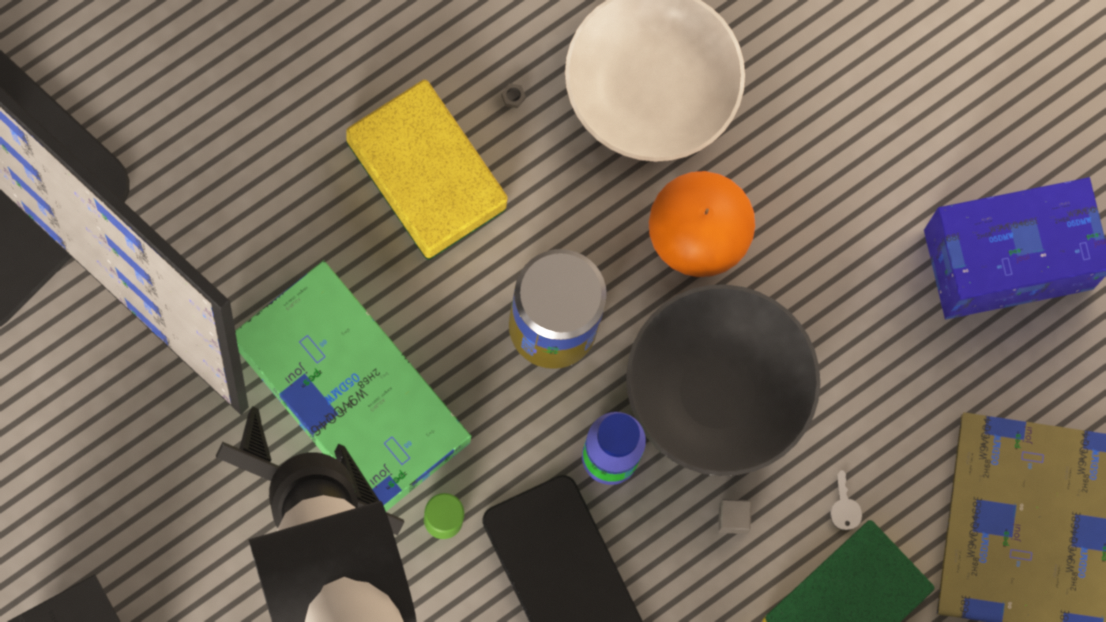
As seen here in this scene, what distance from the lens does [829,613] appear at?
109.36 inches

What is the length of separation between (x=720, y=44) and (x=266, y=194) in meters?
0.360

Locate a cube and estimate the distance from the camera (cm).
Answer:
[735, 516], 279.5 cm

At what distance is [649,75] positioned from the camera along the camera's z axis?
2878mm

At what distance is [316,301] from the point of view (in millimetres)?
2800

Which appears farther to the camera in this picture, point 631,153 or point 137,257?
point 631,153

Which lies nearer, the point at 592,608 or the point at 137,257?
the point at 137,257

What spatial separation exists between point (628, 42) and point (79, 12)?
0.415 meters

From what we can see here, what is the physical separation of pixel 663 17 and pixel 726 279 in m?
0.206

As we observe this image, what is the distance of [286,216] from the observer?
9.341 ft

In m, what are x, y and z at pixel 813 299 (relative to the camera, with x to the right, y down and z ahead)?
(0.195, -0.009, 2.853)

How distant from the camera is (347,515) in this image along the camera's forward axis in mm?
2337

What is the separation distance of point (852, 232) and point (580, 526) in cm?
30.6

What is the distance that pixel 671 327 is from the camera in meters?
2.821

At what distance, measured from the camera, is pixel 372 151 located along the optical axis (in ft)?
9.264

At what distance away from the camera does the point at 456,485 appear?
281.2 cm

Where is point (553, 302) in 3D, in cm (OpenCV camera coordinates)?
(0.0, -0.6, 271.9)
